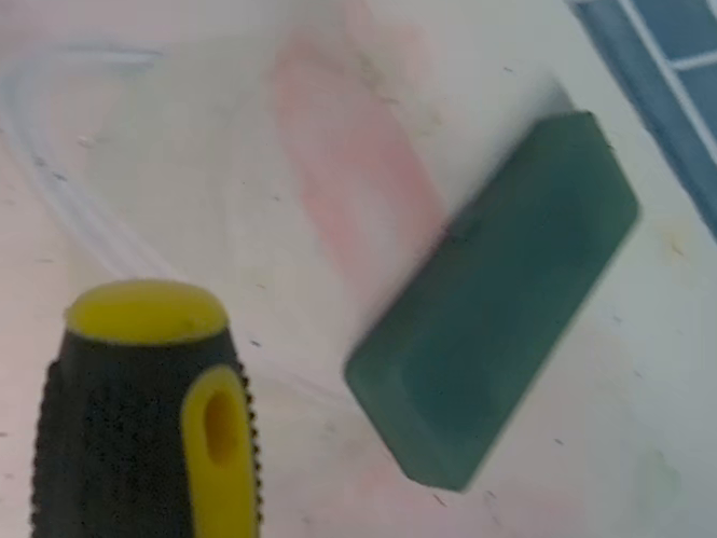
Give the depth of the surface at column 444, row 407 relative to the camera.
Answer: 0.346m
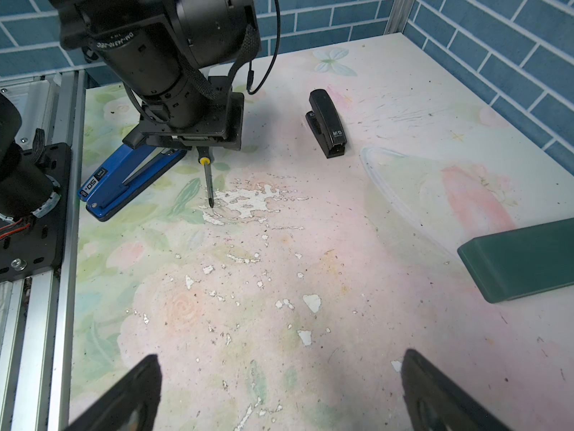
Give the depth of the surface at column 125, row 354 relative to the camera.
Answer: 0.234m
